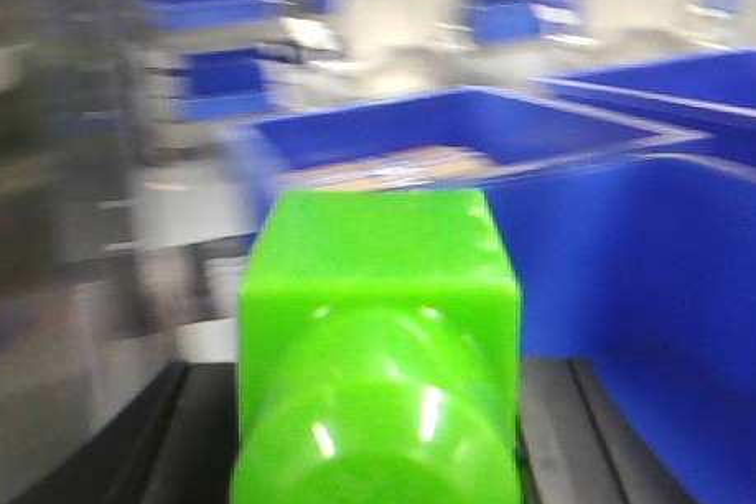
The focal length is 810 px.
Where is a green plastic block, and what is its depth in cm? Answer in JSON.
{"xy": [376, 498], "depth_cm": 7.7}
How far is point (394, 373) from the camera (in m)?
0.079
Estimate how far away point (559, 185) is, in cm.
62.6
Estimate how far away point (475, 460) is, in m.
0.078
